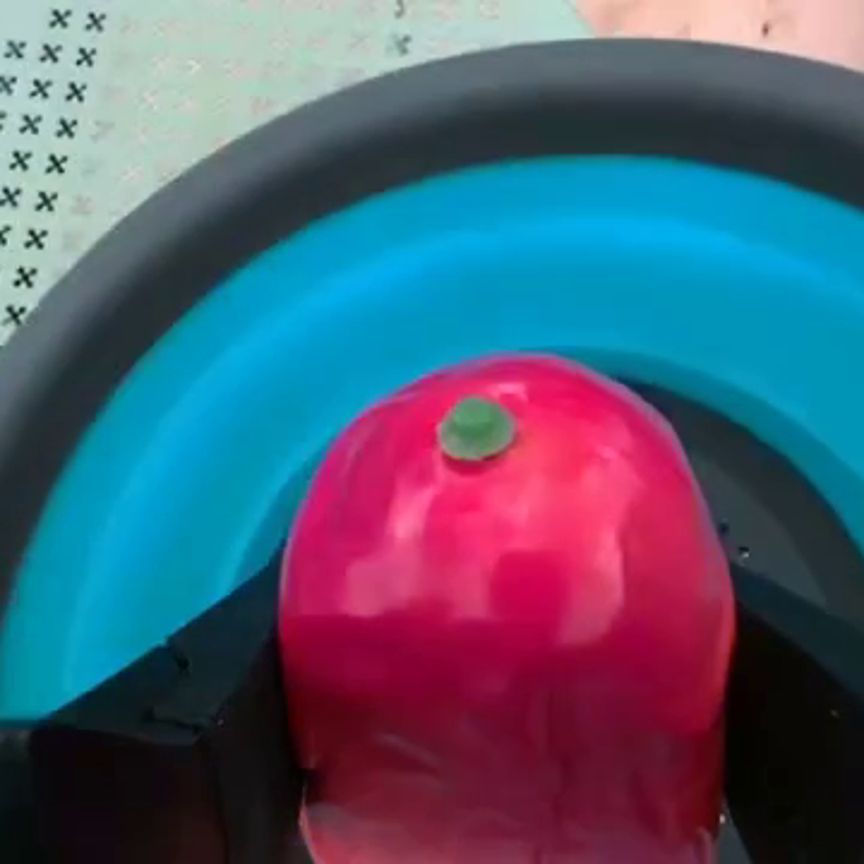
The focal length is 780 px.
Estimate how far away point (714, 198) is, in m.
0.125
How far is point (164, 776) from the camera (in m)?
0.053
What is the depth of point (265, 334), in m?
0.137
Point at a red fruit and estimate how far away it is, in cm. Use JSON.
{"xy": [505, 603], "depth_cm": 7.0}
